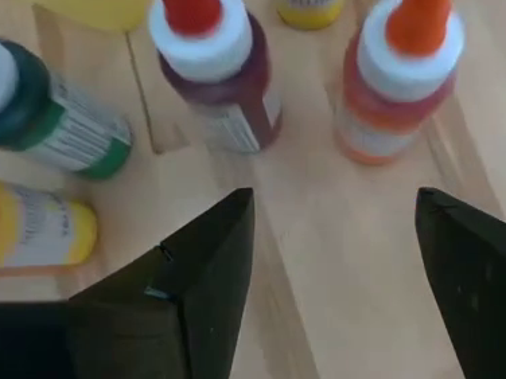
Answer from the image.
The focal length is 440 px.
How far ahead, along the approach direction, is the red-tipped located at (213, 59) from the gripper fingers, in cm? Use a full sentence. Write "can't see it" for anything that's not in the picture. Along the gripper's pointing direction, the red-tipped located at (213, 59) lies ahead of the fingertips by 2.3 cm.
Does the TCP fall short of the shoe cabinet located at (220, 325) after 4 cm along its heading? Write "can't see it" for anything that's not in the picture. can't see it
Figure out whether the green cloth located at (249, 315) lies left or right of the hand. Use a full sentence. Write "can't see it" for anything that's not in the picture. can't see it
